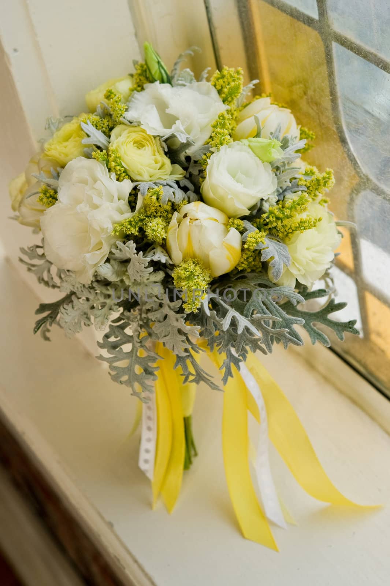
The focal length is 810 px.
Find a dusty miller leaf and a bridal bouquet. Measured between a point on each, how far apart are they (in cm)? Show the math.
Dusty miller leaf: at (130, 359), depth ≈ 60.4 cm
Bridal bouquet: at (189, 261), depth ≈ 55.0 cm
Gap across the image ≈ 8.3 cm
Depth gap = 60.4 - 55.0 = 5.4 cm
Straight-line distance = √(gap across the image² + depth gap²) = √(8.3² + 5.4²) = 9.9 cm
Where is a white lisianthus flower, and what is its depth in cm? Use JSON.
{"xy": [85, 217], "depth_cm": 55.5}
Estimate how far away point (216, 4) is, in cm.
67.9
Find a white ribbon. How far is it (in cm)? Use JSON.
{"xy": [263, 455], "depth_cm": 69.1}
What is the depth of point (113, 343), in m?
0.605
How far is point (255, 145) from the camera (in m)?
0.567
